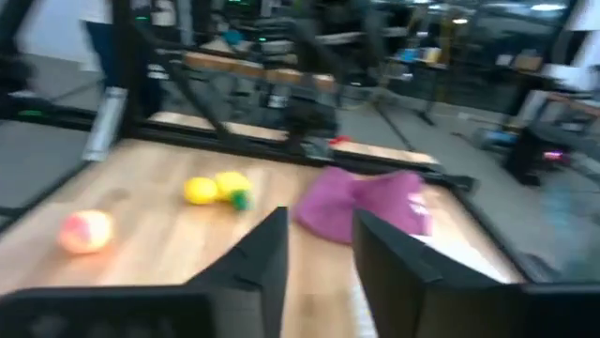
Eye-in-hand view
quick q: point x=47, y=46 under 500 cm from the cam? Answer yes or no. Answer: yes
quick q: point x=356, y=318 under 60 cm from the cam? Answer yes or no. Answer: yes
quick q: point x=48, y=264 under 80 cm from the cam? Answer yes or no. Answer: yes
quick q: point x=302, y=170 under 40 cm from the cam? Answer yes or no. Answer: no
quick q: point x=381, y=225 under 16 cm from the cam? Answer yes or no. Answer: yes
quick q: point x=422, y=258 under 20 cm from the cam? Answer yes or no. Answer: yes
